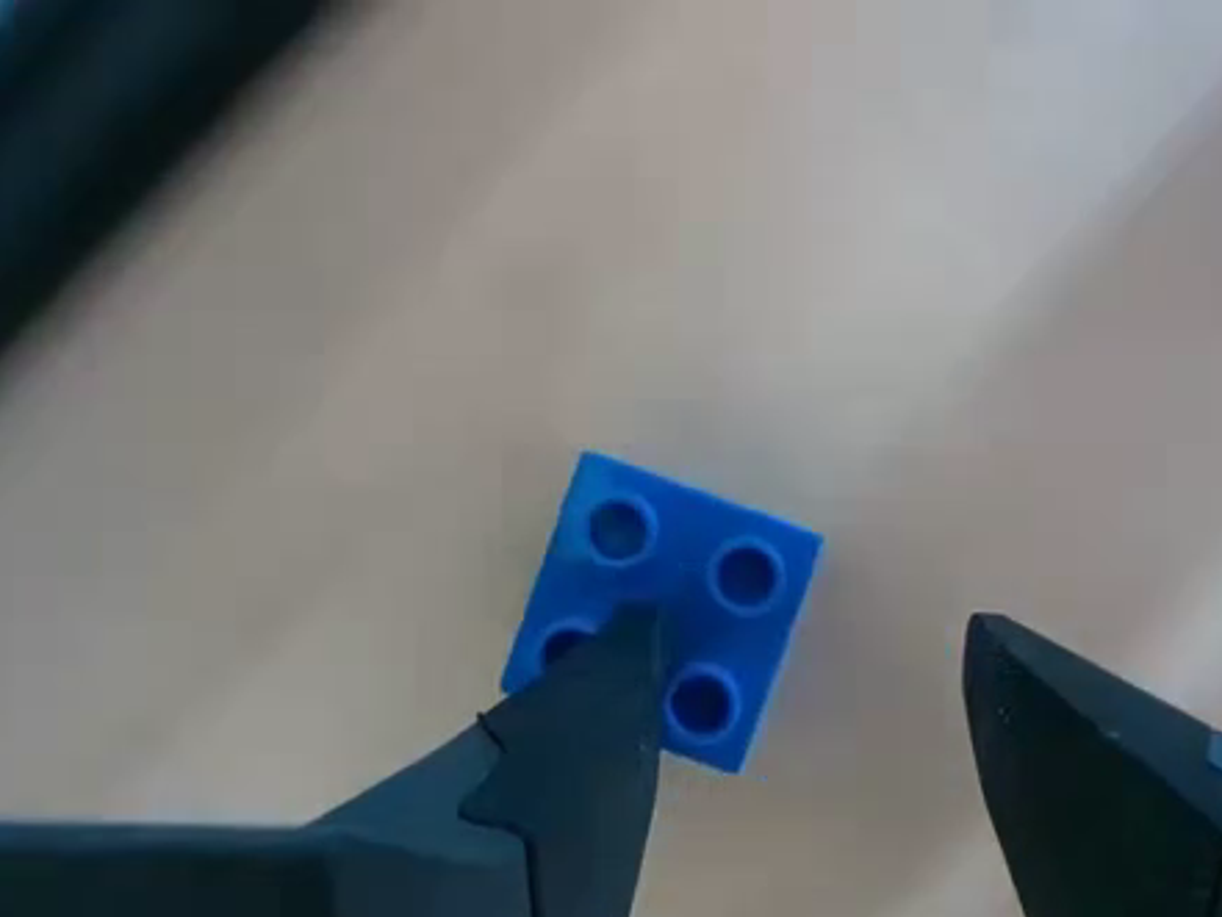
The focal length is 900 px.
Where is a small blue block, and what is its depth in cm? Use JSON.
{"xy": [658, 544], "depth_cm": 10.1}
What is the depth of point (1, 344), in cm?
11.8
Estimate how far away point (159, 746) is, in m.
0.123
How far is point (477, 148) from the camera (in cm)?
11.7
